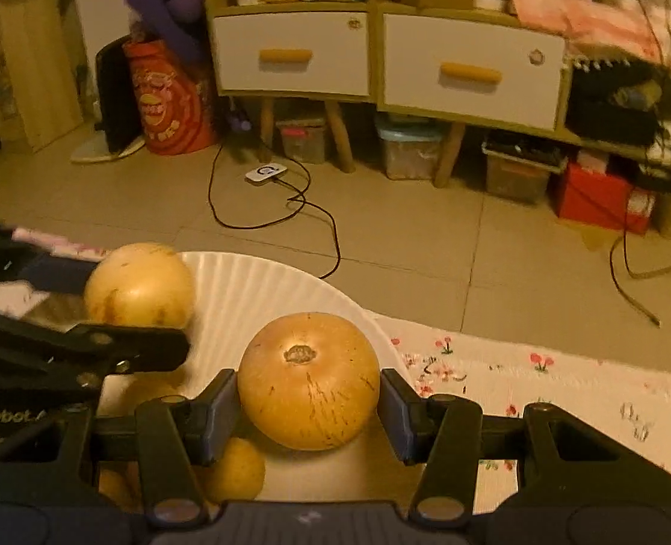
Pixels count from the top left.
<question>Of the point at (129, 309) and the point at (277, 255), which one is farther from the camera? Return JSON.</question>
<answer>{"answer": "point at (277, 255)"}</answer>
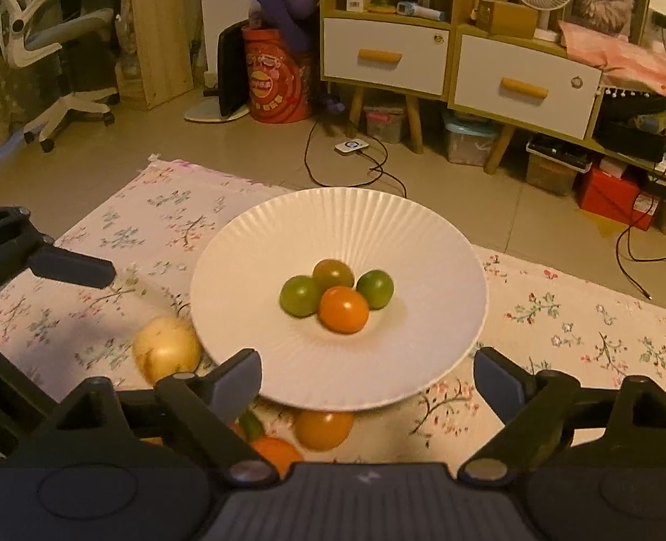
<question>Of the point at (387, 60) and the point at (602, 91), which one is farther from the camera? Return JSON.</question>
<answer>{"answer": "point at (387, 60)"}</answer>
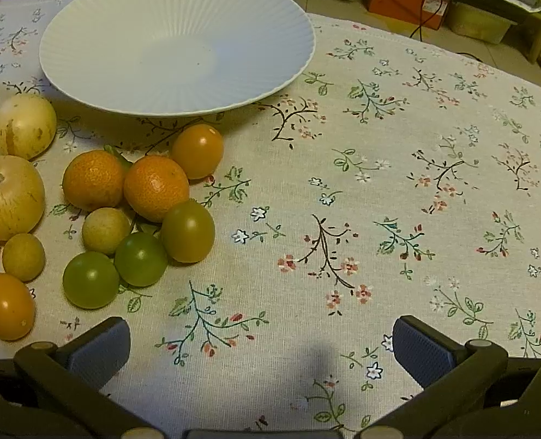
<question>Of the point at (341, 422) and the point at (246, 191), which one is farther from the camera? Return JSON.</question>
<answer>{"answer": "point at (246, 191)"}</answer>
